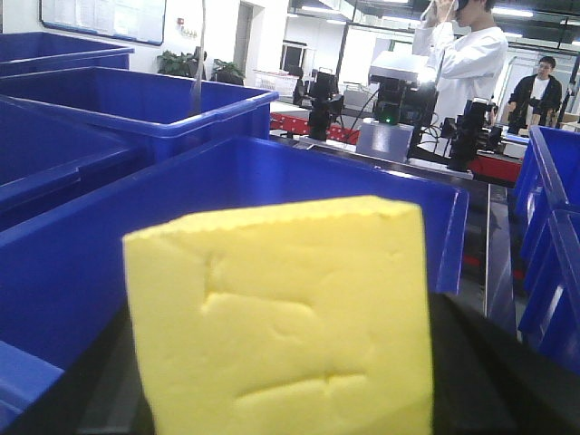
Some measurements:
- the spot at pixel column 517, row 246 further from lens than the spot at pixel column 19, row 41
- nope
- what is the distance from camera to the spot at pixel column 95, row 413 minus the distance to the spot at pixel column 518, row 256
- approximately -71 cm
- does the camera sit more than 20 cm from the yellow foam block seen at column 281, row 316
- nope
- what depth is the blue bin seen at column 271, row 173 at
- approximately 71 cm
